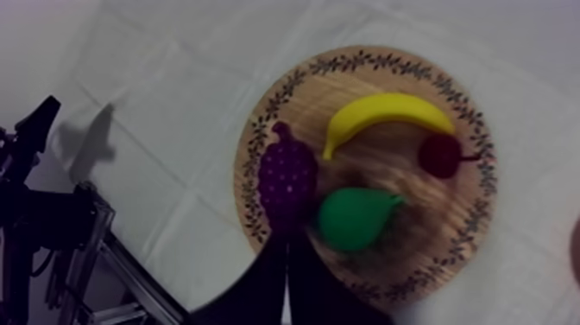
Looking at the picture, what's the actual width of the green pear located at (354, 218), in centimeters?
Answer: roughly 6.6cm
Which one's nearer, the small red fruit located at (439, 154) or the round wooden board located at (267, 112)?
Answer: Going with the small red fruit.
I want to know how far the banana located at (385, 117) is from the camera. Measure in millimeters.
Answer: It's about 352mm away.
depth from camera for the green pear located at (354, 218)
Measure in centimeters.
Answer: Close to 31.6cm.
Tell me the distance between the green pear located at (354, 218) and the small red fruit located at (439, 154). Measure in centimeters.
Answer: roughly 10.6cm
